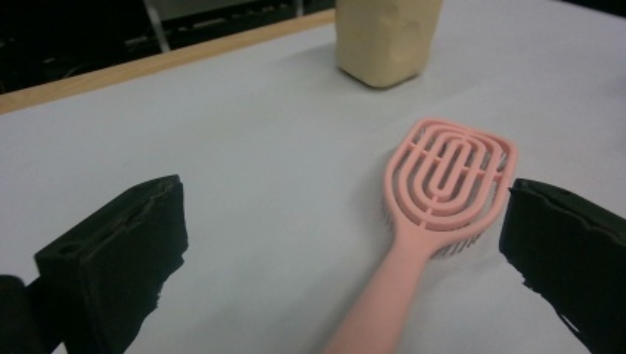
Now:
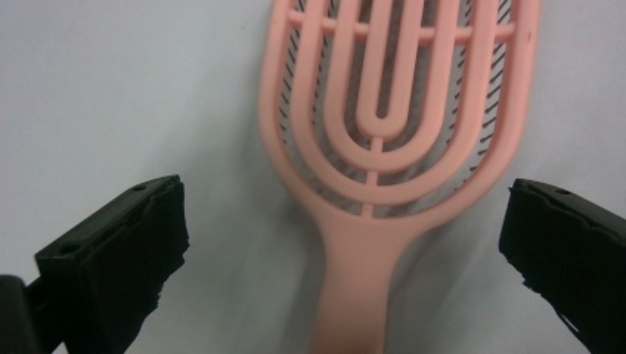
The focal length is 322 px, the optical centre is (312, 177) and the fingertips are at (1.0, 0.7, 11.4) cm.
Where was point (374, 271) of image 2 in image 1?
[419, 252]
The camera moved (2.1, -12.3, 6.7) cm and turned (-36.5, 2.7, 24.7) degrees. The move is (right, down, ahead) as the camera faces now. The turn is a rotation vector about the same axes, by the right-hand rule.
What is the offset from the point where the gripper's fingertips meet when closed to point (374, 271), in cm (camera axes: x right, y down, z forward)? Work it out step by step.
In image 1: (419, 252)
Lens distortion: small
Without the rotation = (419, 252) rotated by (36.5, -2.7, -24.7) degrees = (388, -11)
Disparity in y = -11 - 271 = -282 px
Pixels from centre = -11 - 177 = -188 px
Depth = (focal length * move down - pixels from centre * move ahead) / disparity = (322 * (-12.3) - (-188) * 6.7) / (-282) = (-3960.6 - (-1259.6)) / (-282) = -2701 / (-282) = 9.6 cm
Right of the camera = (x - centre x) * depth / focal length = (374 - 312) * 9.6 / 322 = 1.8 cm
Down from the camera = (y - centre y) * depth / focal length = (271 - 177) * 9.6 / 322 = 2.8 cm
Offset = (right, down, depth) - fingertips = (1.8, 2.8, 9.6) - (1.0, 0.7, 11.4) = (0.8, 2.1, -1.8) cm
Between the fingers? maybe
